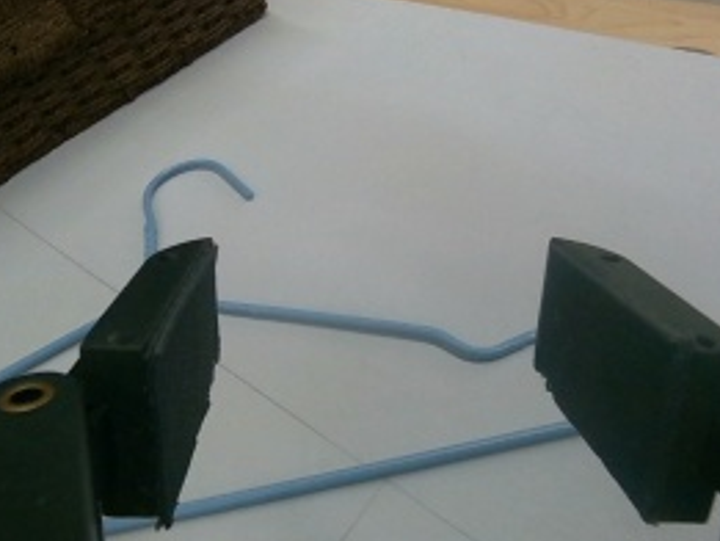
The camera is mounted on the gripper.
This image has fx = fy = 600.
how far away is the surface at (9, 280) from the camera in this shot
In m, please.
=> The depth is 0.29 metres.
Under 0.07 metres from the camera, the surface at (577, 346)?
=> no
How much more remote from the camera is the surface at (718, 111) than the surface at (426, 296) in m?
=> 0.05 metres.
Camera distance of the surface at (246, 205) in m?
=> Maybe 0.31 metres.
For the log: distance between the surface at (9, 280) and the surface at (718, 111) in m?
=> Looks like 0.37 metres.
